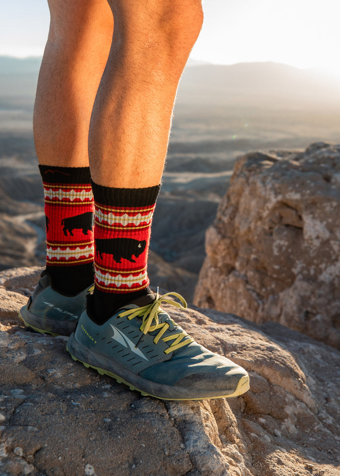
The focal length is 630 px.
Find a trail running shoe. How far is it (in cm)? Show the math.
Pixel: (154, 354)
Opposite edges: (77, 327), (248, 387)
Size in pixels = sqrt((248 - 77)^2 + (387 - 327)^2) = 181 px
Physical size: about 26.8 cm
Distance = focal length * physical size / size in pixels = 630 * 26.8 / 181 = 93.3 cm
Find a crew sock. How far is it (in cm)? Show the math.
Pixel: (120, 247)
Opposite edges: (104, 321), (128, 189)
Size in pixels = sqrt((128 - 104)^2 + (321 - 189)^2) = 134 px
Physical size: about 19.9 cm
Distance = focal length * physical size / size in pixels = 630 * 19.9 / 134 = 93.6 cm
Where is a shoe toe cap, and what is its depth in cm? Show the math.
Pixel: (213, 380)
Opposite edges: (176, 383), (247, 375)
Size in pixels = sqrt((247 - 176)^2 + (383 - 375)^2) = 71 px
Physical size: about 10.1 cm
Distance = focal length * physical size / size in pixels = 630 * 10.1 / 71 = 89.6 cm
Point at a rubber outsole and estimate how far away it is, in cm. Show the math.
Pixel: (118, 378)
Opposite edges: (73, 359), (246, 391)
Size in pixels = sqrt((246 - 73)^2 + (391 - 359)^2) = 176 px
Physical size: about 24.9 cm
Distance = focal length * physical size / size in pixels = 630 * 24.9 / 176 = 89.1 cm
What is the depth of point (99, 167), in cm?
88.7
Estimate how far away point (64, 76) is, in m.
1.022
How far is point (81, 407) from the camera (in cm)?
85.5
